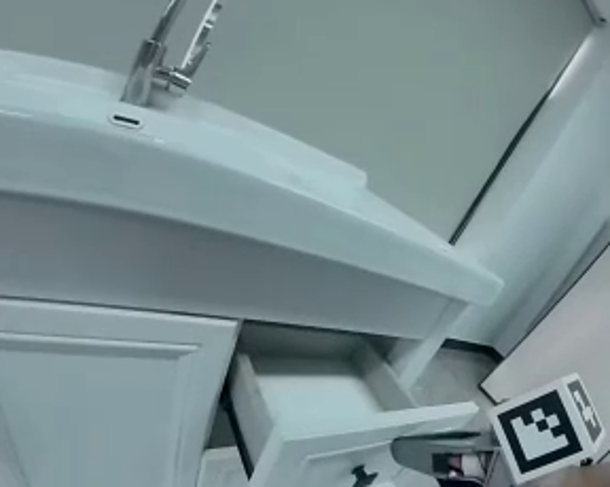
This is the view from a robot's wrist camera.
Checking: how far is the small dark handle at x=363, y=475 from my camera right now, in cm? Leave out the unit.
30.3
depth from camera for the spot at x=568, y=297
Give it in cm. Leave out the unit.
166.3
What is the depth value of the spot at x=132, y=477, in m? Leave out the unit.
0.362
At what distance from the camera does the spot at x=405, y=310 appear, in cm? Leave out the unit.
41.7
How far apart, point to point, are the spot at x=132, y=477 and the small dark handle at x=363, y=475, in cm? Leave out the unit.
32.8
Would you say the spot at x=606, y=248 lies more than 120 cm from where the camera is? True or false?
True.
